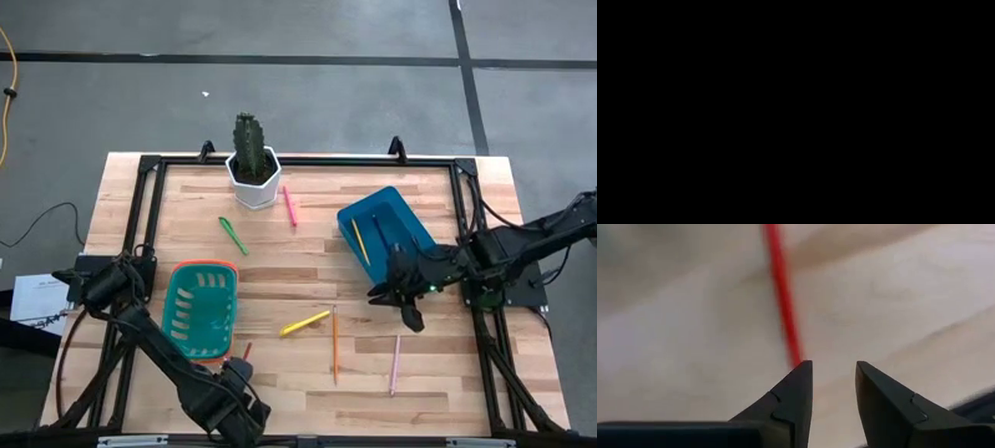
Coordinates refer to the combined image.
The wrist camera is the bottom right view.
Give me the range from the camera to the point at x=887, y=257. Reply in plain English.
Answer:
The camera is separated from the point at x=887, y=257 by 12.2 cm.
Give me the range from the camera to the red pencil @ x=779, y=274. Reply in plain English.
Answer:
The camera is separated from the red pencil @ x=779, y=274 by 12.6 cm.
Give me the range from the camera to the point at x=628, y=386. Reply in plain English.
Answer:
The camera is separated from the point at x=628, y=386 by 15.0 cm.
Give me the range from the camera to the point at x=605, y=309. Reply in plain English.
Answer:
The camera is separated from the point at x=605, y=309 by 13.5 cm.
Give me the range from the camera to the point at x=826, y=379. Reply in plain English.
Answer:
The camera is separated from the point at x=826, y=379 by 14.5 cm.
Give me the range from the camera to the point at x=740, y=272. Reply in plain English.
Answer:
The camera is separated from the point at x=740, y=272 by 12.7 cm.
